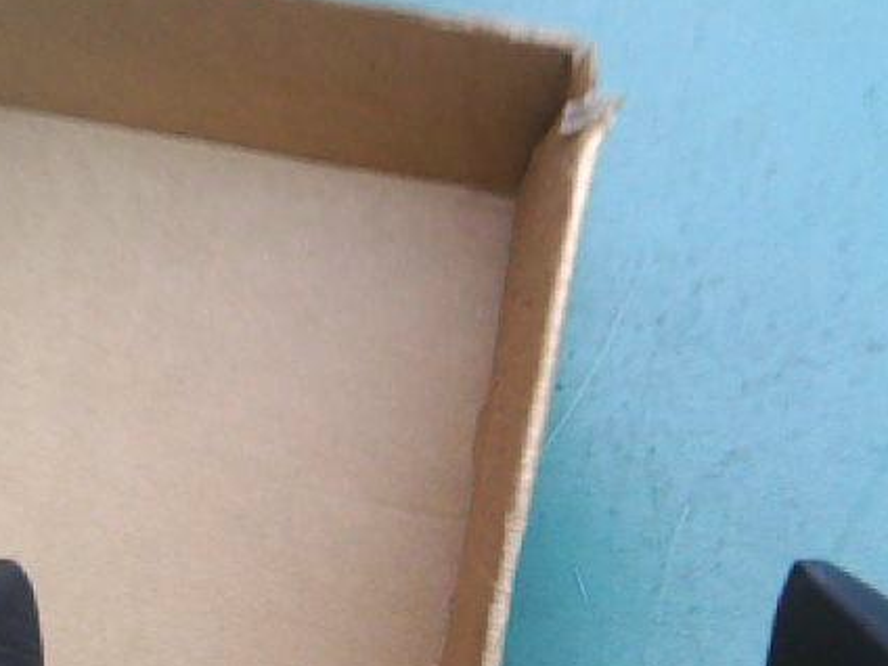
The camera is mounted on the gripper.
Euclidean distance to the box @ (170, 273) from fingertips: 0.210 meters
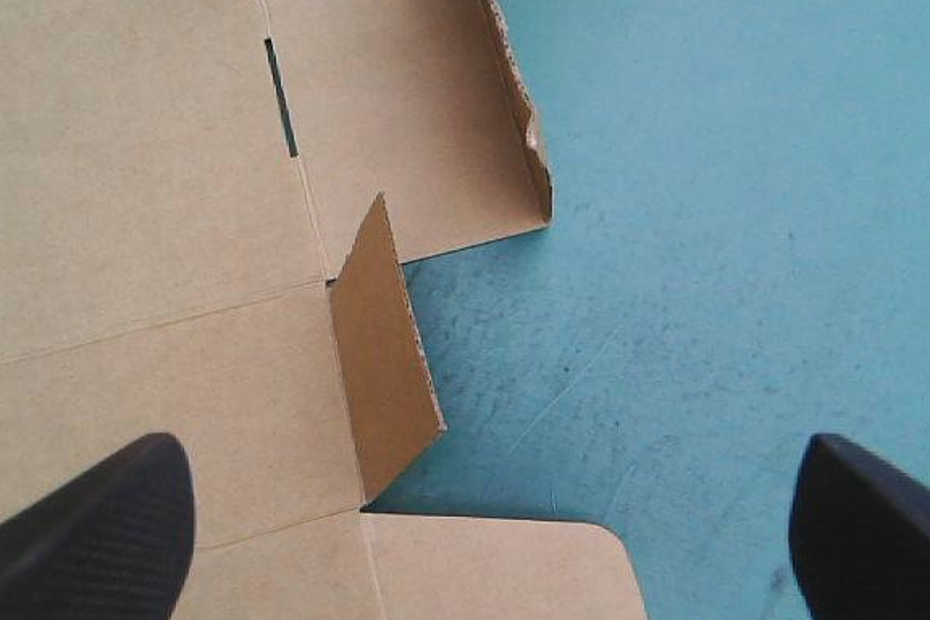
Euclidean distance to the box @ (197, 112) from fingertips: 0.302 meters
